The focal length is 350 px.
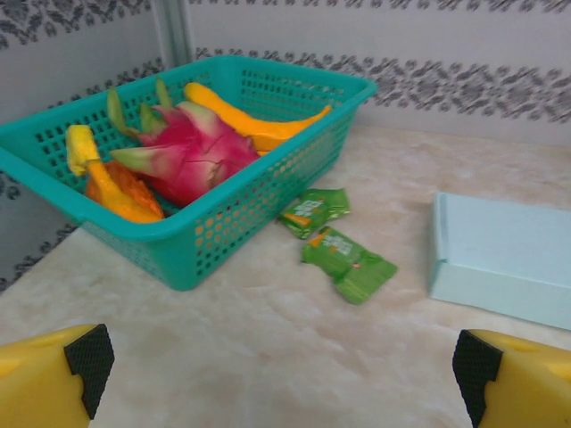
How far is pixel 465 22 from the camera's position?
1.472ft

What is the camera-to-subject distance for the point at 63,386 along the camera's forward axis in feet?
0.248

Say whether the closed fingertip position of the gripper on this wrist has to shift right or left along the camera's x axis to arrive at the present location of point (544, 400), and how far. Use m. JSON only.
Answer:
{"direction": "right", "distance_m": 0.048}

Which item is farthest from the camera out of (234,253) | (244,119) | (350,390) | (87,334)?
(244,119)

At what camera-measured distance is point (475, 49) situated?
462mm

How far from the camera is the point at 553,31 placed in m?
0.429

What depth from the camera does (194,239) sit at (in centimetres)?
25.5

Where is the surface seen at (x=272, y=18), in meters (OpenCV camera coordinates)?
(-0.010, -0.292, 0.513)

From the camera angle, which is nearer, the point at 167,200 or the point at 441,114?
the point at 167,200

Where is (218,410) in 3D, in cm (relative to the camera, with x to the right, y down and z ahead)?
(-4.0, 12.7, 22.8)

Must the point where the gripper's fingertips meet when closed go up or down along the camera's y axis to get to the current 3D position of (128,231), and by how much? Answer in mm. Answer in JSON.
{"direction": "up", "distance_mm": 26}

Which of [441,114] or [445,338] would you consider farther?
[441,114]

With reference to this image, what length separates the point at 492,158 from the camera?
1.572 feet

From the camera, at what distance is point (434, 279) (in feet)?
0.937

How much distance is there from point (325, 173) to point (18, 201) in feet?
1.143

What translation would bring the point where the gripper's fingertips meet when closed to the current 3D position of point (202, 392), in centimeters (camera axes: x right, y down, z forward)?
(-5.4, 8.5, 14.4)

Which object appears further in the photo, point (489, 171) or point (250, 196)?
point (489, 171)

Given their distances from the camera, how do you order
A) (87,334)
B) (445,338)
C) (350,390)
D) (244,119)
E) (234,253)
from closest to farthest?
(87,334) < (350,390) < (445,338) < (234,253) < (244,119)

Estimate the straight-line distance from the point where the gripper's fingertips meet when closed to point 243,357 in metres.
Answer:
0.180

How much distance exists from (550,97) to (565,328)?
35.1cm

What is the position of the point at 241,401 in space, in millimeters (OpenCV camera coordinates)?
(-25, 123, 233)

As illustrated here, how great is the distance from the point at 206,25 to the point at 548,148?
0.541 meters

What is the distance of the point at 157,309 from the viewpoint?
0.958ft

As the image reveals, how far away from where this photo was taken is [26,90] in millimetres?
355

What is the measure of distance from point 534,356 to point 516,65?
20.47 inches

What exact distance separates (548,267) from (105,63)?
52.3 centimetres

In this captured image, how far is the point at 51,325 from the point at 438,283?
31.7 cm
